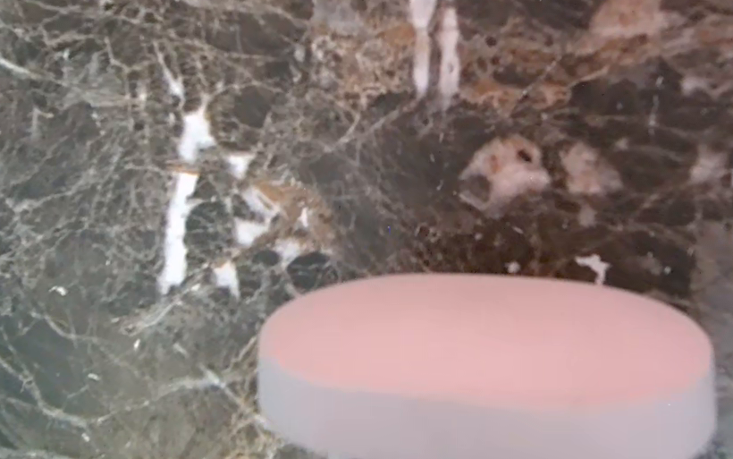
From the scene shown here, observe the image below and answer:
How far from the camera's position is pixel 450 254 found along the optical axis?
11.8 centimetres

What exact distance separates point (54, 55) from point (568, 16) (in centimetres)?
11.5

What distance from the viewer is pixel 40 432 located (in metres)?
0.162

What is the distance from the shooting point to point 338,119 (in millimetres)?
121

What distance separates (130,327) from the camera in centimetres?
14.7

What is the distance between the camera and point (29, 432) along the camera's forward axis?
0.163 metres

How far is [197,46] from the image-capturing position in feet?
0.422

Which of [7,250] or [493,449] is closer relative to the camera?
[493,449]

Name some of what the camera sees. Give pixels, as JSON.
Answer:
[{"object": "white charging case", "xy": [484, 376]}]

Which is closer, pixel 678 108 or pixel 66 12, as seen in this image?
pixel 678 108

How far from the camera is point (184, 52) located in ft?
0.427

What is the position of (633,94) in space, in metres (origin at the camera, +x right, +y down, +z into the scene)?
(0.048, -0.022, 0.101)

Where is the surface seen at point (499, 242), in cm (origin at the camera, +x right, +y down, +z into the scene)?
(2.6, 0.2, 11.4)

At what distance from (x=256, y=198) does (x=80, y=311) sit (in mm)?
54

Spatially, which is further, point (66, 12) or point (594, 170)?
point (66, 12)

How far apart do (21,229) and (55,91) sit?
0.107 feet

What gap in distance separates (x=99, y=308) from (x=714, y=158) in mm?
134

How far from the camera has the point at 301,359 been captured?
81mm
